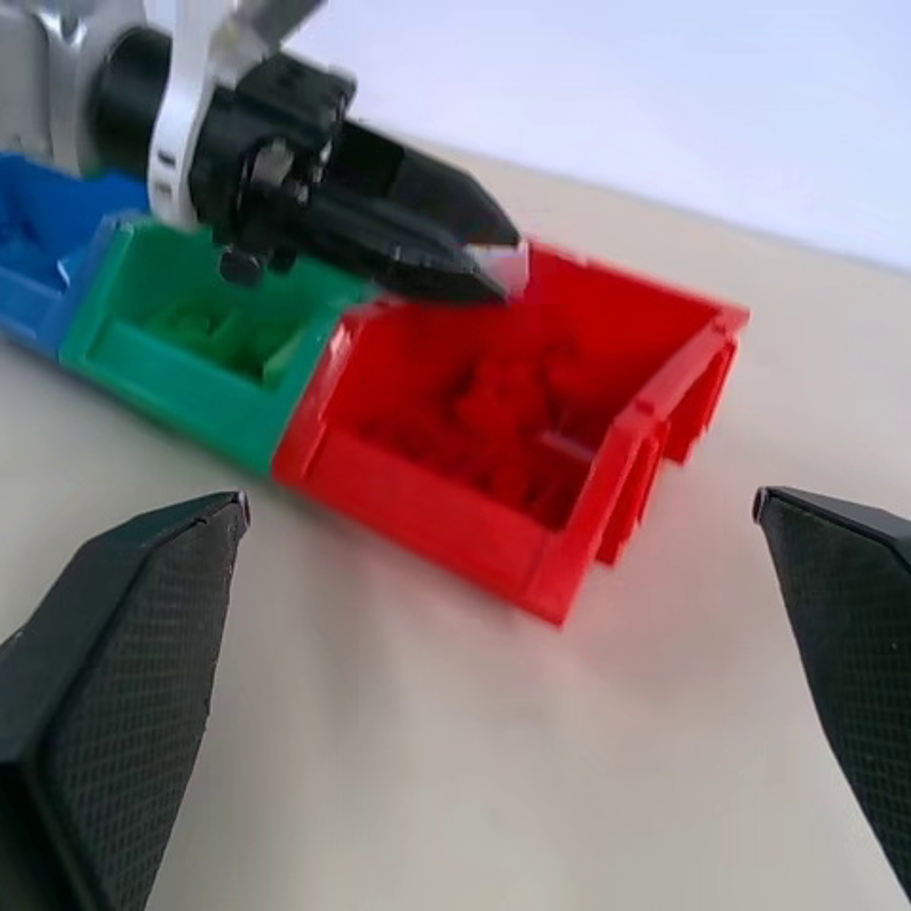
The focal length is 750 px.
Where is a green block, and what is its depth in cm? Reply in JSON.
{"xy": [158, 302], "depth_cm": 33.7}
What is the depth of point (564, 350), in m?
0.352
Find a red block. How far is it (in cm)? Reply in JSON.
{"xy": [500, 441], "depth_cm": 29.8}
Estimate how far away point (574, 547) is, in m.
0.237
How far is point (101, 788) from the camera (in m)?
0.062
